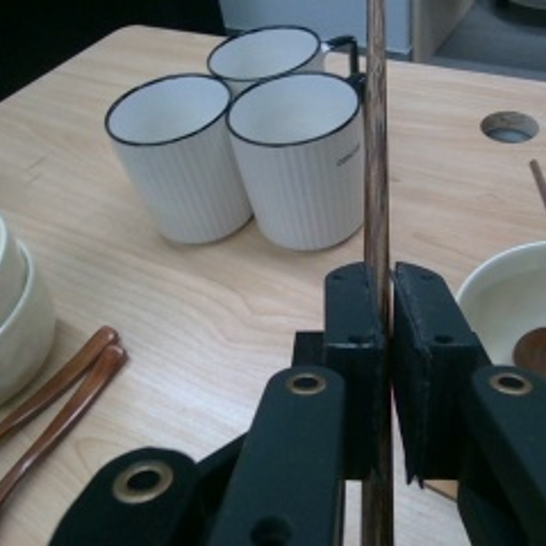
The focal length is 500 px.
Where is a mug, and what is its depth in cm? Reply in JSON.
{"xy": [176, 101], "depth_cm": 36.5}
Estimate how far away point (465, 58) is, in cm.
168.0
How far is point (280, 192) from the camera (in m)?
0.313
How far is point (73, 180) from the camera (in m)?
0.452
